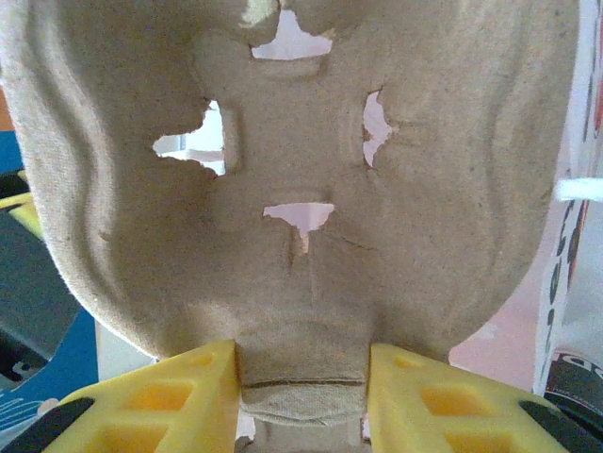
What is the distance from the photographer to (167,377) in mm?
72

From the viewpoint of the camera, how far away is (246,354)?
0.087 meters

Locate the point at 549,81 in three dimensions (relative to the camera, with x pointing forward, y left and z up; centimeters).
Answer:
(6.8, -4.6, 2.7)

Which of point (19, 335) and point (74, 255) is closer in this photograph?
point (74, 255)

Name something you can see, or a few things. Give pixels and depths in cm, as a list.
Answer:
- pulp cup carrier (301, 189): 10.5 cm

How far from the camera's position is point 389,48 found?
0.086m

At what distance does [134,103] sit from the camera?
0.265ft

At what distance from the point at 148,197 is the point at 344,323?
54mm

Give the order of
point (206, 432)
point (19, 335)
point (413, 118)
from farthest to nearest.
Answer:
point (19, 335) → point (413, 118) → point (206, 432)

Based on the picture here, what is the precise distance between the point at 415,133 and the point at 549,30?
3.1 cm

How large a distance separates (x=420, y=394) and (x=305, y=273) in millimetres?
38

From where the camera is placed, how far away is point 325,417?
0.288 ft

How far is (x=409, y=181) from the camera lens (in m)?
0.092

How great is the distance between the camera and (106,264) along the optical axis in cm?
8.0

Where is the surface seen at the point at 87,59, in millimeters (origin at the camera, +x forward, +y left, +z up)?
(70, 41, 32)

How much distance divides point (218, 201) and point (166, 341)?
3.9 centimetres

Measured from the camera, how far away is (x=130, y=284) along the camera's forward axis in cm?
8.4

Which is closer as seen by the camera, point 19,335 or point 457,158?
point 457,158
